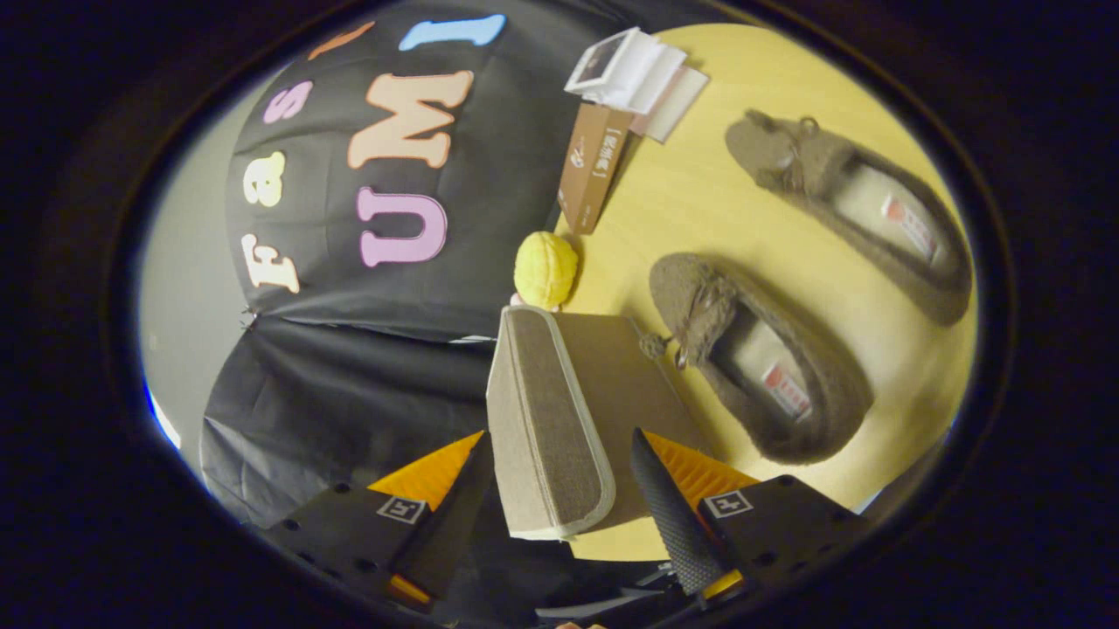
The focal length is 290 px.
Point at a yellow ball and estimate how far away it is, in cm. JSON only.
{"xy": [545, 269], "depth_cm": 52.9}
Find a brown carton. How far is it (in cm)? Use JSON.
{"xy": [593, 166], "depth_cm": 40.2}
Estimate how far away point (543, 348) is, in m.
0.268
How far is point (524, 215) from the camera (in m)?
0.876
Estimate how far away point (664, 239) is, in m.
0.337
